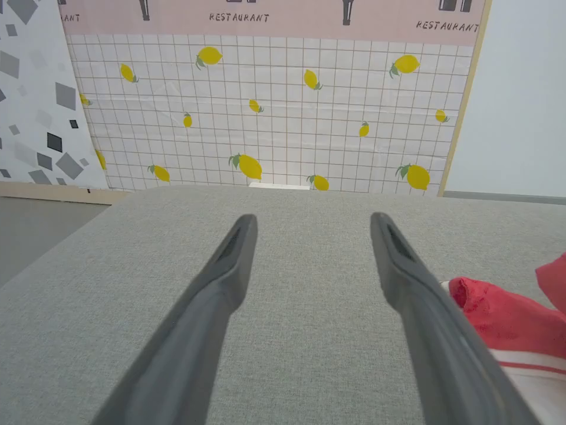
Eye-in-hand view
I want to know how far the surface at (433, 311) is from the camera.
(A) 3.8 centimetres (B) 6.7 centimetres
B
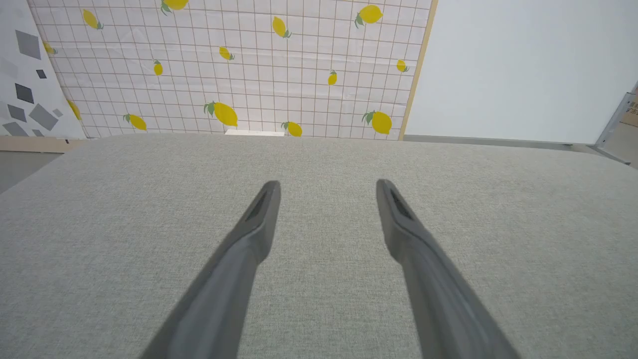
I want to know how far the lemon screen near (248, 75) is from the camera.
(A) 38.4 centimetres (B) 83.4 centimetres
B
